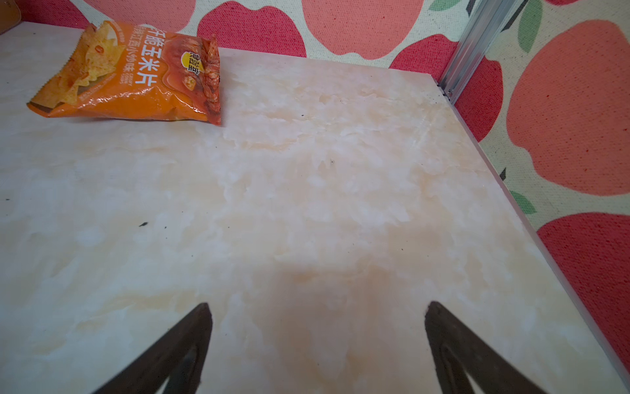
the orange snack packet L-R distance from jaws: 174 millimeters left
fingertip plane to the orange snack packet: 172 millimeters
